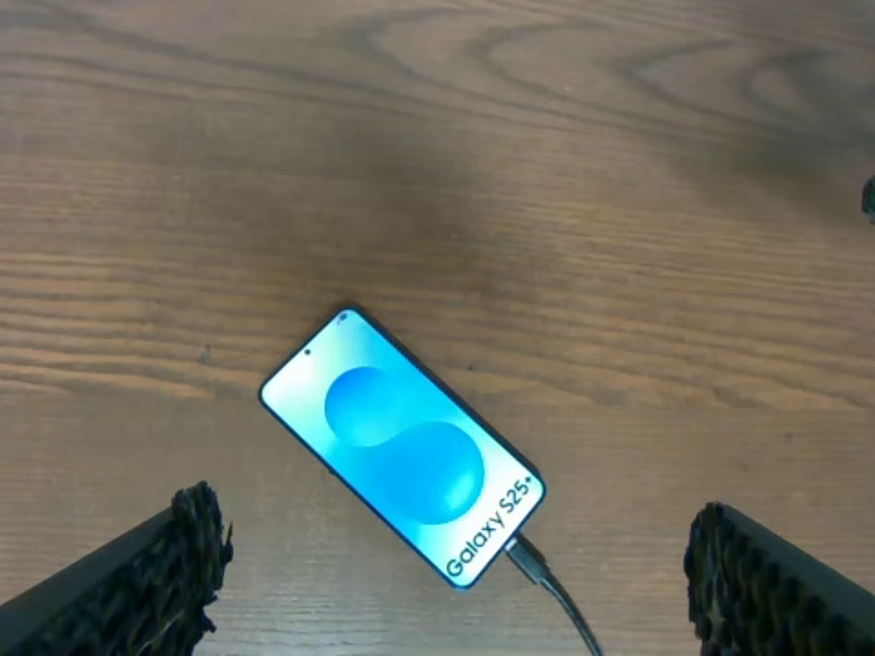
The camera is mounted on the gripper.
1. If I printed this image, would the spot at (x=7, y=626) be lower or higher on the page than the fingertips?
In the image, the spot at (x=7, y=626) appears lower than the fingertips.
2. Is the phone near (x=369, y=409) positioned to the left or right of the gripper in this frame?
The answer is left.
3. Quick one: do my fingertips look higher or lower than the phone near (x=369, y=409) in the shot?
In the shot, the fingertips appear lower than the phone near (x=369, y=409).
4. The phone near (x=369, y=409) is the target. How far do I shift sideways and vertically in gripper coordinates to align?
The gripper should go 48 millimeters to the left and 112 millimeters down.
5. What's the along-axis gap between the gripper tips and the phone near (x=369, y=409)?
The phone near (x=369, y=409): 204 millimeters.
